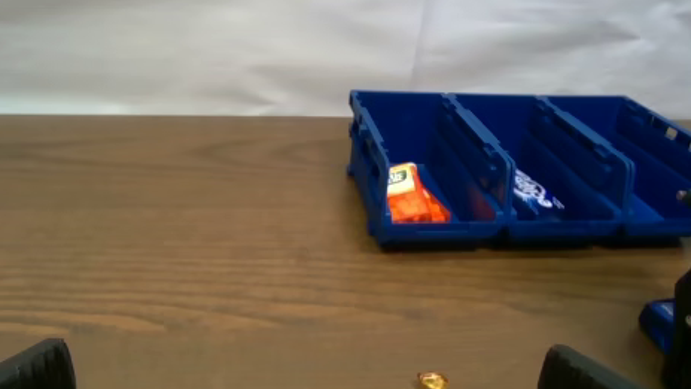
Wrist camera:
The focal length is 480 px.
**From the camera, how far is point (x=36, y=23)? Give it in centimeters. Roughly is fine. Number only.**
49

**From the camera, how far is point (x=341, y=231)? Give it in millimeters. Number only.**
413

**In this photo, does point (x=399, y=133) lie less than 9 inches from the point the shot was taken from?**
no

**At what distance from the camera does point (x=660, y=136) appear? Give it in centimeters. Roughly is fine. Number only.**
46

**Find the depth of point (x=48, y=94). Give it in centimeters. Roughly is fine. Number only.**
53

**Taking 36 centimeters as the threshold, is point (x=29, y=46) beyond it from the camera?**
yes

